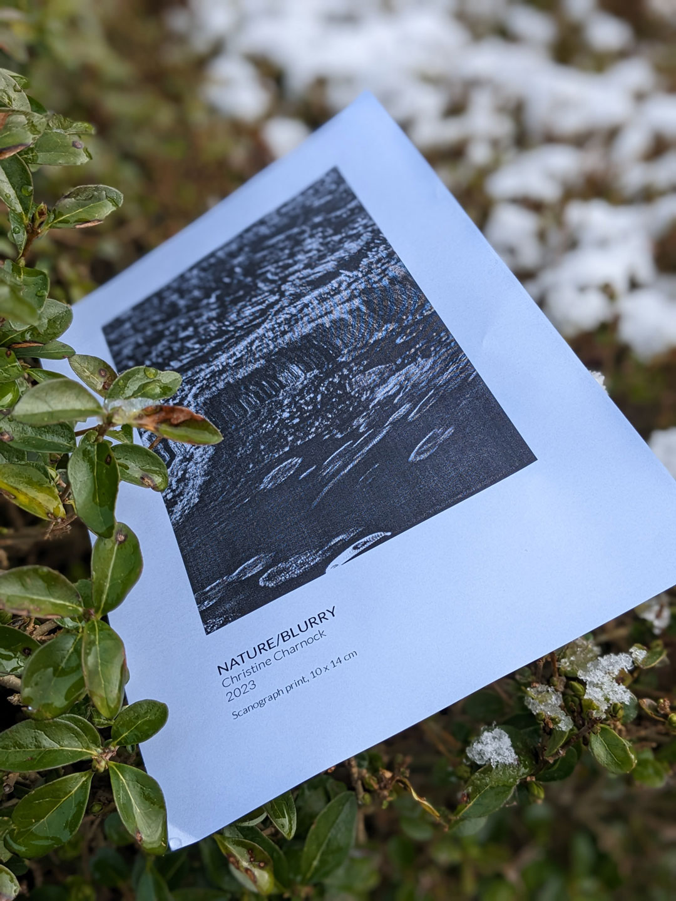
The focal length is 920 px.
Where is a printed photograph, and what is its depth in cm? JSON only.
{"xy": [309, 403], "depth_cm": 27.6}
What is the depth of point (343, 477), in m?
0.264
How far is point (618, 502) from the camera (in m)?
0.243
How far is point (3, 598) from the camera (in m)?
0.219
